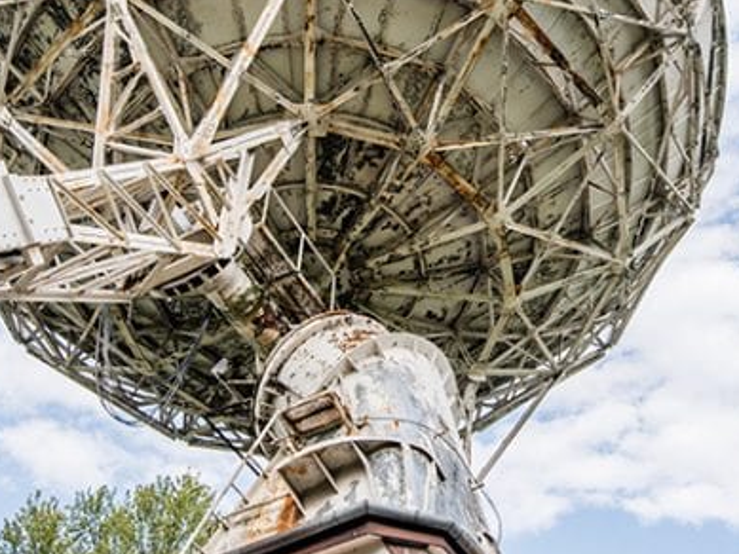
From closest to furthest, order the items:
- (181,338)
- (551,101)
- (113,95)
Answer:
(113,95)
(551,101)
(181,338)

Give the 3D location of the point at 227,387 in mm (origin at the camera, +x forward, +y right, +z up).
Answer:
(14461, -1957, -1507)

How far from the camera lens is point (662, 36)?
38.2 feet

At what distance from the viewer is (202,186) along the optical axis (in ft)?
29.6

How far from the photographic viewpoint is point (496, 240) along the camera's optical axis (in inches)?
493

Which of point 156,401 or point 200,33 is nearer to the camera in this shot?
point 200,33

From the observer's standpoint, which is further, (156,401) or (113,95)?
(156,401)

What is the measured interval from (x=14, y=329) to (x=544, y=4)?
8499mm

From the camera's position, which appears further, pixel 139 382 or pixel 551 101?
pixel 139 382

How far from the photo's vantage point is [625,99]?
38.8 feet

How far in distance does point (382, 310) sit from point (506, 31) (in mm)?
4361

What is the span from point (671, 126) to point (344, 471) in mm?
6187

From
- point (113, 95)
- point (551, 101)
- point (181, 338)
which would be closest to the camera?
point (113, 95)

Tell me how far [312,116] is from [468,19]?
198cm

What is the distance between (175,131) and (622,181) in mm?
5930

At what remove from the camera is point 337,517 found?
6.84 metres

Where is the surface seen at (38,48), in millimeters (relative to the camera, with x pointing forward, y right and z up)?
(11451, -3671, 2554)

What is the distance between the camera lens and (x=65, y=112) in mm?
11751

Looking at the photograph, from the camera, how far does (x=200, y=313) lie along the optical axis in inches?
557

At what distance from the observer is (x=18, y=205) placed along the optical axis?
22.7 ft

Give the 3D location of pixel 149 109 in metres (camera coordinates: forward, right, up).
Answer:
(11.58, -2.47, 1.90)

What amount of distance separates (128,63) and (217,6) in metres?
1.26

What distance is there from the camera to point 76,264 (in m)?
7.77
